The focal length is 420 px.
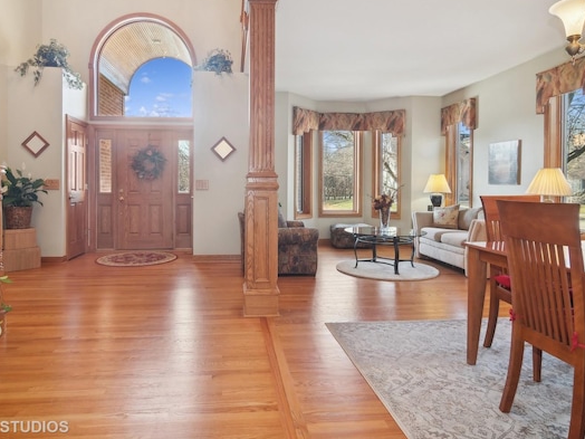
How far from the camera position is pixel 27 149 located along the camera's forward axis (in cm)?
558

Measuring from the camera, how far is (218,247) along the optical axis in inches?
240

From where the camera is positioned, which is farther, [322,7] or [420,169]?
[420,169]

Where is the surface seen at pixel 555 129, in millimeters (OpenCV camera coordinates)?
(3158, -1093, 5229)

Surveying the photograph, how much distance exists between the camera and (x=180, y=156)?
22.3 feet

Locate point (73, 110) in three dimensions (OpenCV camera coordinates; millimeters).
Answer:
(-3216, -1604, 5914)

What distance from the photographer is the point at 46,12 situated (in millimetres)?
6454

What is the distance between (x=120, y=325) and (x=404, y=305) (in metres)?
2.47

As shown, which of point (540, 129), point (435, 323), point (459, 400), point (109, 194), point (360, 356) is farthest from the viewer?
point (109, 194)

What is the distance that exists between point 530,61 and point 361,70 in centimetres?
216

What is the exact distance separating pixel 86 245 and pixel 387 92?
5.71 metres

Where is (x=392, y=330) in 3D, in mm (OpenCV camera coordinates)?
(743, 827, 3199)

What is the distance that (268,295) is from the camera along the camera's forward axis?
11.3 feet

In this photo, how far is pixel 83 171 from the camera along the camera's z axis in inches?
249

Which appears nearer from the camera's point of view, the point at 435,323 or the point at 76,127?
the point at 435,323

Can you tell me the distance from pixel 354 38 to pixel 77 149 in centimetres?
426

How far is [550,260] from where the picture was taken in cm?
178

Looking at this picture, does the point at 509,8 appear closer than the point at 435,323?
No

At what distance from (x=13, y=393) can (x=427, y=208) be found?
6.99 metres

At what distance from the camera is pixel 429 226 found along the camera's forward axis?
21.9 ft

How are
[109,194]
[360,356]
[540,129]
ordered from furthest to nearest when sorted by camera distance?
[109,194]
[540,129]
[360,356]

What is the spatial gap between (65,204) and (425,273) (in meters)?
4.97

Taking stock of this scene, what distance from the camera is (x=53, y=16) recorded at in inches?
255
